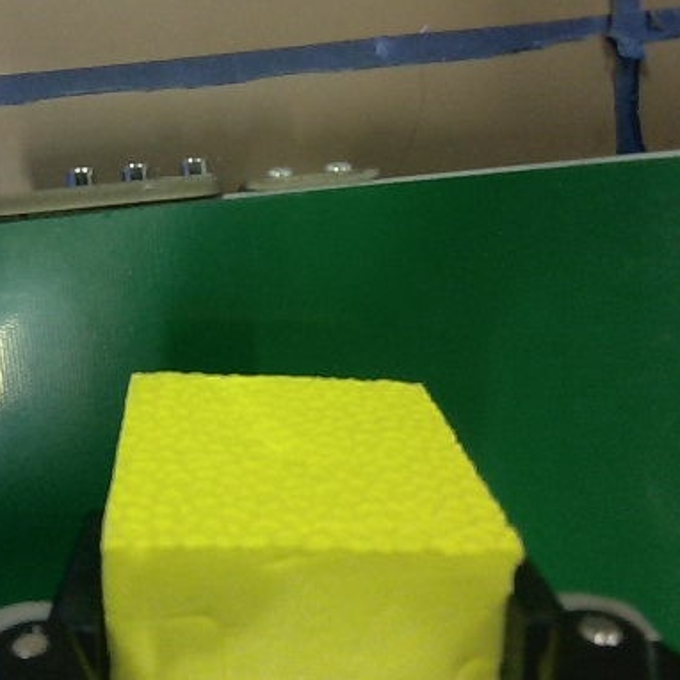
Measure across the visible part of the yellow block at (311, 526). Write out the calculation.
True size ≈ 6.5 cm
Edge pixels: (105, 526), (508, 526)
Size in pixels = 508 - 105 = 403 px
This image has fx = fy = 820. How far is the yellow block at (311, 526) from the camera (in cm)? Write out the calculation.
Distance = focal length · true size / size in pixels = 820 · 6.5 / 403 = 13.2 cm
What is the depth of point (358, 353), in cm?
20.2
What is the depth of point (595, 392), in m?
0.201
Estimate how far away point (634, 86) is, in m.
0.264
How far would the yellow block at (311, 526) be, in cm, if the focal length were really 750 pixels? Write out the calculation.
Distance = focal length · true size / size in pixels = 750 · 6.5 / 403 = 12.1 cm
